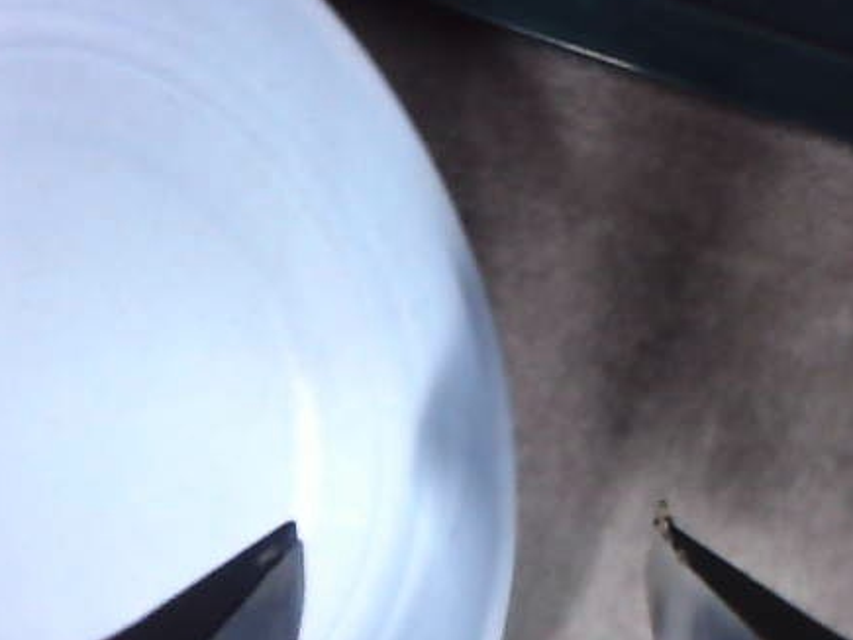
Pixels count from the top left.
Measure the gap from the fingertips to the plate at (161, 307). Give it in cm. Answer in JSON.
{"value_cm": 8.5}

